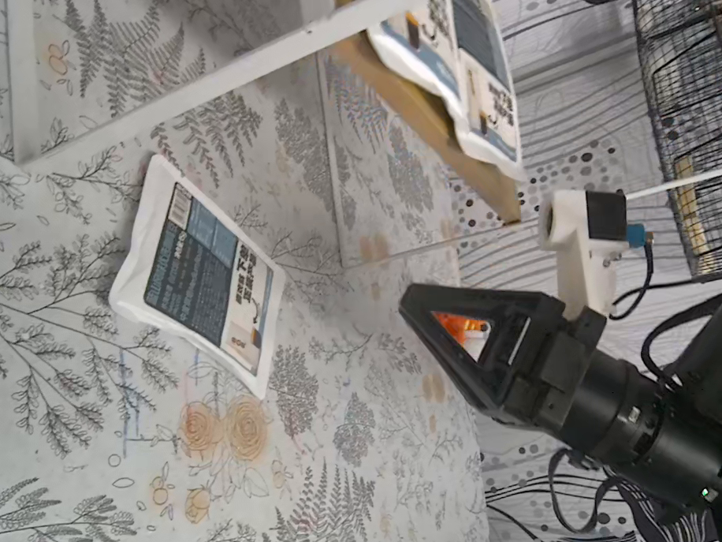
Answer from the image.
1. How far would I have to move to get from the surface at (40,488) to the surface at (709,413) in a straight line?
Best guess: 32.5 centimeters.
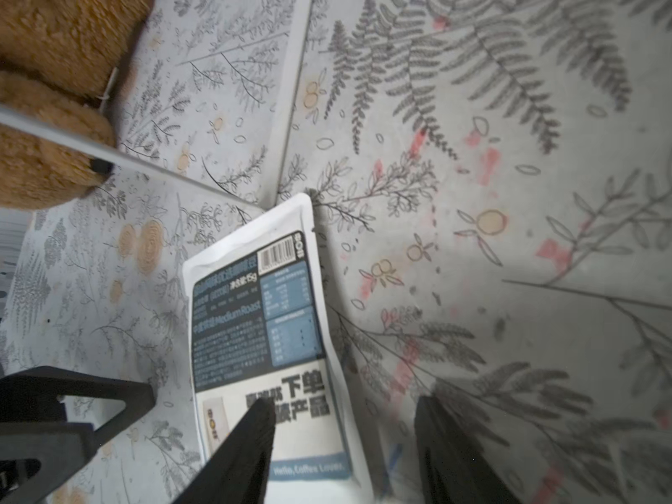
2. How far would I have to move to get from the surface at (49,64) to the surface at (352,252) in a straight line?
Best guess: 31.0 centimeters.
